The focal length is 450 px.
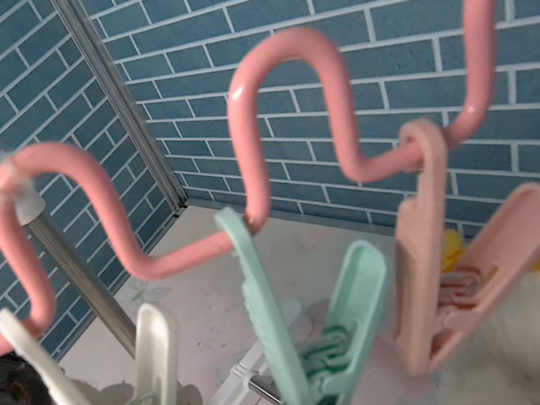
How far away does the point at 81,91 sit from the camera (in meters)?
0.790

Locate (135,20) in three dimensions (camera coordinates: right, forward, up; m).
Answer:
(-0.216, 0.713, 0.269)

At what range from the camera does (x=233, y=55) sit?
664 millimetres

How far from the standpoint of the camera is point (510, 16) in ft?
1.590

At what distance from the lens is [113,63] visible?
2.655ft

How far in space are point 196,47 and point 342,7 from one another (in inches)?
9.15

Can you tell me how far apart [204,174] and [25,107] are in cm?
35.2

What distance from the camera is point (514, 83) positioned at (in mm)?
522

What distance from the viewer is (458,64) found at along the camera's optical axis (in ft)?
1.748

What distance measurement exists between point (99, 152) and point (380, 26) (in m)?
0.528

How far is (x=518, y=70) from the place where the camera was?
0.512 metres

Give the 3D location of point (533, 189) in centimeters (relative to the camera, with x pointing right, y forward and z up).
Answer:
(6.0, 12.8, 0.2)

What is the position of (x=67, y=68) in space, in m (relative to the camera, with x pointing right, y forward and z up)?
(-0.361, 0.765, 0.225)

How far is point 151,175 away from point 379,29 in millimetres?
546

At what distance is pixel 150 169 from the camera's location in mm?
931

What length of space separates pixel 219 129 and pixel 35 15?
1.177 ft

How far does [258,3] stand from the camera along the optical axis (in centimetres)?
59.0
